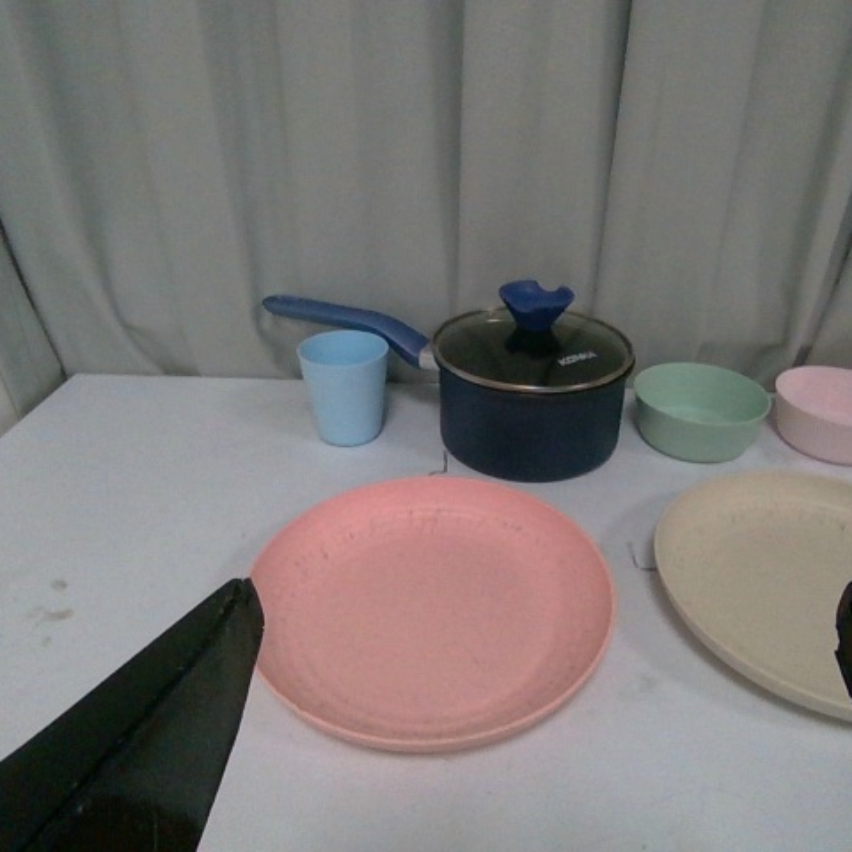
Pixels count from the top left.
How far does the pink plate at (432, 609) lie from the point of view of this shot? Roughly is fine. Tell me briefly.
Approximately 46 cm.
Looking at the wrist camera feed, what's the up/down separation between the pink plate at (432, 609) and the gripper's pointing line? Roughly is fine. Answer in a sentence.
Shift 26 cm down to line up.
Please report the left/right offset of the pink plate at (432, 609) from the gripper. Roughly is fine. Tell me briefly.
Looks like 3 cm left.
